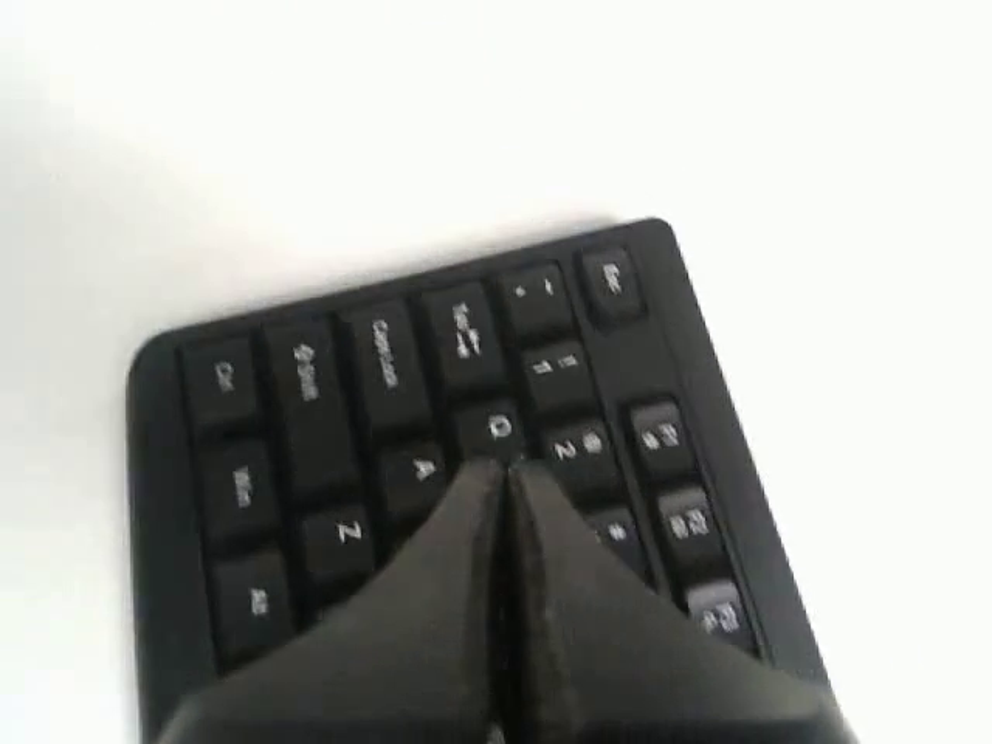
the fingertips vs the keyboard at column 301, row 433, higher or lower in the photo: lower
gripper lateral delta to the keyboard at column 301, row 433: left 0.044m
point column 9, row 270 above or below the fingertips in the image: above
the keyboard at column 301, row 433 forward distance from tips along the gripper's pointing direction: 0.054m
